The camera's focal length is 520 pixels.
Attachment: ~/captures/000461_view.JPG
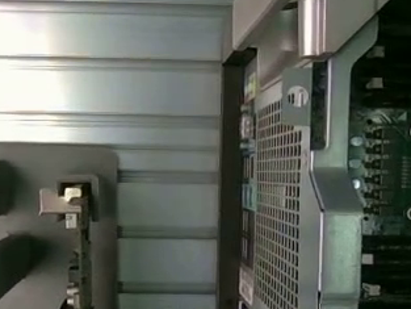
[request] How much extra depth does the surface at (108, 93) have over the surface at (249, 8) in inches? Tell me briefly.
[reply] 3.5 inches farther.
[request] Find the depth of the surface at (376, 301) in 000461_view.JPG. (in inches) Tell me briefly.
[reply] 14.2 inches or so.
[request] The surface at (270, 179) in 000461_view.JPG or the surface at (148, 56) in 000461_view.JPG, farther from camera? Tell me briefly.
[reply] Farther: the surface at (148, 56) in 000461_view.JPG
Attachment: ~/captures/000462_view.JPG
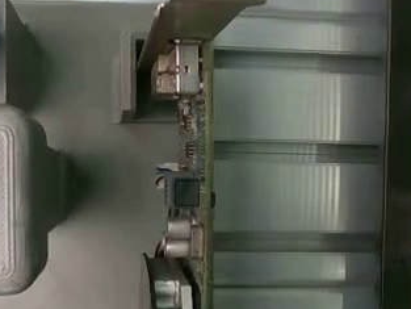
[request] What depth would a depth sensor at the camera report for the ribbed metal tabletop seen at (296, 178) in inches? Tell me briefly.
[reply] It's roughly 9.2 inches from the lens.
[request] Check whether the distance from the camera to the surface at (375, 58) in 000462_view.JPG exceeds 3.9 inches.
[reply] yes
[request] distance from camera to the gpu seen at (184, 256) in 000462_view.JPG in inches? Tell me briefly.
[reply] I'd say 5.8 inches.
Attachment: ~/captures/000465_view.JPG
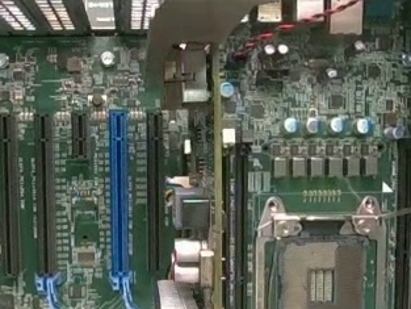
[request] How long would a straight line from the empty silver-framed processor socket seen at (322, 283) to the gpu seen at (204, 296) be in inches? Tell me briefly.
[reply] I'd say 7.3 inches.
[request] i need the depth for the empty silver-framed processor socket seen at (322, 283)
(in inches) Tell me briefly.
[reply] Roughly 12.0 inches from the viewpoint.
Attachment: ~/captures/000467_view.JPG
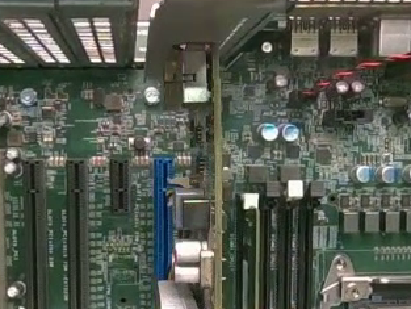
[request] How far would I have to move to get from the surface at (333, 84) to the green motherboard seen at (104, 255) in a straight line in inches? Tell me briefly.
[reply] That's roughly 5.3 inches.
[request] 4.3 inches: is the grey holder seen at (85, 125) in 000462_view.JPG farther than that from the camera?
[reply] yes
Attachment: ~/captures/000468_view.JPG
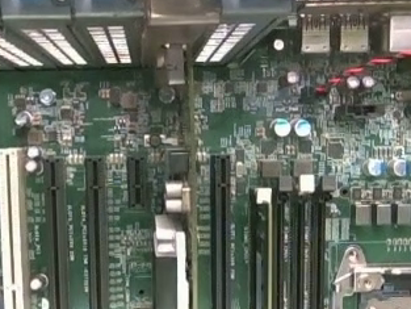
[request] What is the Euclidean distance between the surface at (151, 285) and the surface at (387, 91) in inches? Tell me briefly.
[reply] approx 6.0 inches
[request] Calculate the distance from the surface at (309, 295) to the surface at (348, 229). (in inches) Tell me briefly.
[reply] Around 1.5 inches.
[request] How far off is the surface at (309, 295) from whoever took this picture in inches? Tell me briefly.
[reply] 10.4 inches from the camera.
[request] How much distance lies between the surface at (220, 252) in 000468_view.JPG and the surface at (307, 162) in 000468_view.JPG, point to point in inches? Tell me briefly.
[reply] That's roughly 2.4 inches.
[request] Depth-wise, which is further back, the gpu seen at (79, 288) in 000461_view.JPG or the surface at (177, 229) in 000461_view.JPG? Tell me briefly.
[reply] The surface at (177, 229) in 000461_view.JPG is further away.
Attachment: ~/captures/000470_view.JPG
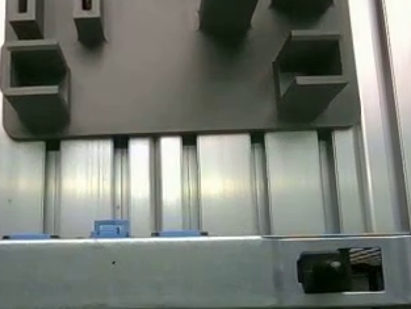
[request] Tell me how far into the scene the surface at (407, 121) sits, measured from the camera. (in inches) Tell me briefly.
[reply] Close to 12.6 inches.
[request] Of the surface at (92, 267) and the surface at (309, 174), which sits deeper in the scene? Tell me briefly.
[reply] The surface at (309, 174), I'd say.
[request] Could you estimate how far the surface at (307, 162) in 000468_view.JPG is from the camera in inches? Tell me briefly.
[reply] 10.2 inches.
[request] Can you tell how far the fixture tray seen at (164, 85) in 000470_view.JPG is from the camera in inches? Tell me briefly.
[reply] I'd say 12.2 inches.
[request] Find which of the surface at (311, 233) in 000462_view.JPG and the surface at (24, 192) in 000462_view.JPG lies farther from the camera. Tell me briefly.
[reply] My answer is the surface at (311, 233) in 000462_view.JPG.
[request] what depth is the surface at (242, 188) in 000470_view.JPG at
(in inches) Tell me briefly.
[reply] I'd say 11.8 inches.
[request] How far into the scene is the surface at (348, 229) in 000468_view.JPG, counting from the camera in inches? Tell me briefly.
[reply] That's 10.5 inches.
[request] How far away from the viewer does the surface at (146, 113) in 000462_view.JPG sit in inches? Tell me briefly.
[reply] I'd estimate 8.5 inches.
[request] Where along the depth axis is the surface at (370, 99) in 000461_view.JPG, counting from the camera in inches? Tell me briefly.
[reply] Close to 14.4 inches.
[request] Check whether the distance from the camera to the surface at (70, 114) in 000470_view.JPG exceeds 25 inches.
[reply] no
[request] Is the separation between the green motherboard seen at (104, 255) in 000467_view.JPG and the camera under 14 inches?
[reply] yes
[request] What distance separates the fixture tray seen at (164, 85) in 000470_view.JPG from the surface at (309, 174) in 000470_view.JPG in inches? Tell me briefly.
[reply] I get 3.9 inches.
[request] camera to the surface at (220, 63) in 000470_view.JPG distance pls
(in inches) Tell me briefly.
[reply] About 12.5 inches.
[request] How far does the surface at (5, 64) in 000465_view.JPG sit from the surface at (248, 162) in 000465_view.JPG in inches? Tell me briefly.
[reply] ~5.7 inches
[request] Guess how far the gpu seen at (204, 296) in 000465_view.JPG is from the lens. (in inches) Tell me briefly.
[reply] It's roughly 5.3 inches from the lens.
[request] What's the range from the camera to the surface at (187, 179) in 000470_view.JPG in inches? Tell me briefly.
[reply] I'd estimate 11.8 inches.
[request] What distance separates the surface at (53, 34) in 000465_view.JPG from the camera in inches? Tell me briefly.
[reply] The surface at (53, 34) in 000465_view.JPG sits about 11.0 inches away.
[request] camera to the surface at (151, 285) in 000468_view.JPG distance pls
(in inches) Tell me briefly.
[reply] 10.1 inches from the camera.
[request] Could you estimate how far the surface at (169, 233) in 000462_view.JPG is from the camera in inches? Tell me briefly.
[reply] Its depth is about 5.9 inches.
